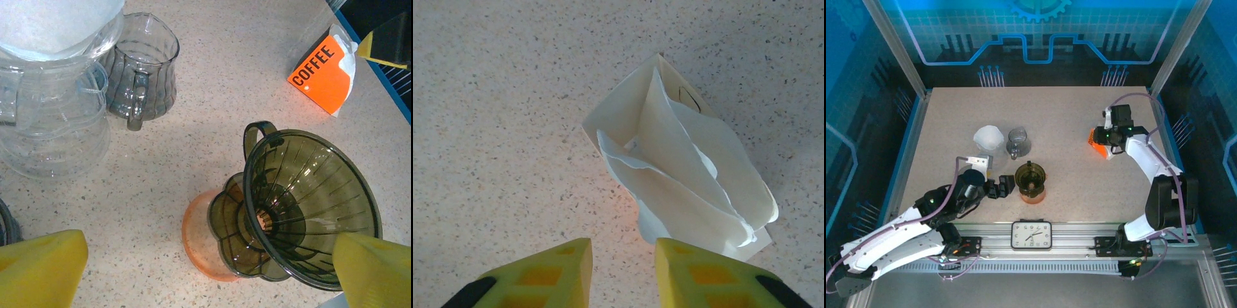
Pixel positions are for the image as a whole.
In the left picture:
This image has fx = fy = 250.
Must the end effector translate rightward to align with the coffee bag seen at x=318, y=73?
yes

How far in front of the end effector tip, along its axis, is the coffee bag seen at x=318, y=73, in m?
0.401 m

